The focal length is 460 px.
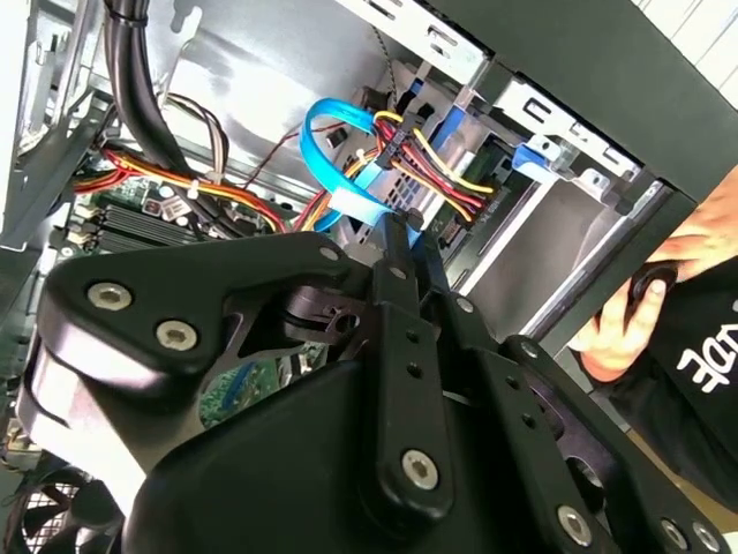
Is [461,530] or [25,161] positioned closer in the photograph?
[461,530]

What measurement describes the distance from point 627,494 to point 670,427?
0.730 m

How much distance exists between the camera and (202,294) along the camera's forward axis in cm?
8.0

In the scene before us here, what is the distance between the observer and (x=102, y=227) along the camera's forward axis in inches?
12.11

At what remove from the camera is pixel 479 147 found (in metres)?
0.198

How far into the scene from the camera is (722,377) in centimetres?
58.0

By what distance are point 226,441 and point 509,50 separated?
14.6cm

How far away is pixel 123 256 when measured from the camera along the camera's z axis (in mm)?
77

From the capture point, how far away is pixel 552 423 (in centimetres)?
10.8

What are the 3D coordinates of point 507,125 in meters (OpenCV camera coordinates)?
(0.062, -0.066, 0.200)

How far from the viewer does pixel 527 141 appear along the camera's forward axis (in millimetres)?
188

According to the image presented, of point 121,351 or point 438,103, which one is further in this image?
point 438,103

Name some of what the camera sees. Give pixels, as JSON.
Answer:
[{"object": "looping blue flat cable", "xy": [310, 149]}]

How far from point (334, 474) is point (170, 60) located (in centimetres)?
23.0

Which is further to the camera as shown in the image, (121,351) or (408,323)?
(408,323)

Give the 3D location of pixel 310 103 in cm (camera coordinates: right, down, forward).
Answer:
(-3.9, -11.8, 31.4)

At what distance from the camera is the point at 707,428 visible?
604 mm
